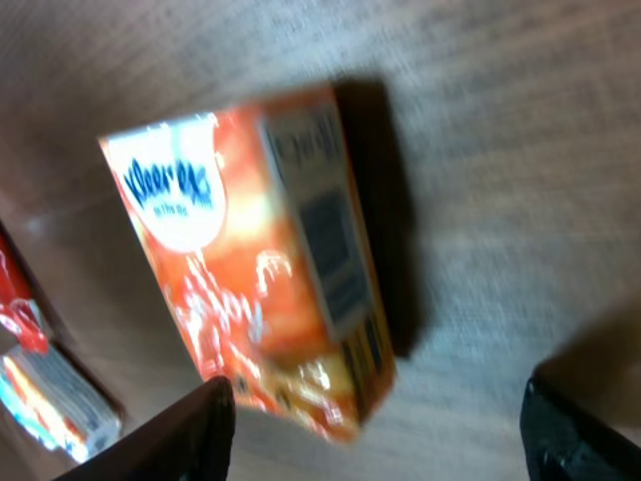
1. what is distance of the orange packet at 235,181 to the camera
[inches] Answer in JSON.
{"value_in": 3.1}
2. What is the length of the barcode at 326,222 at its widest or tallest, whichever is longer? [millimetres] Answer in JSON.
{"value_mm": 25}
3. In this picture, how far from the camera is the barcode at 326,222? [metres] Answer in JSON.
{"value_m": 0.085}
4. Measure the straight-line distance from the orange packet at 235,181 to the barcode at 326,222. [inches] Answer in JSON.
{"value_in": 0.7}
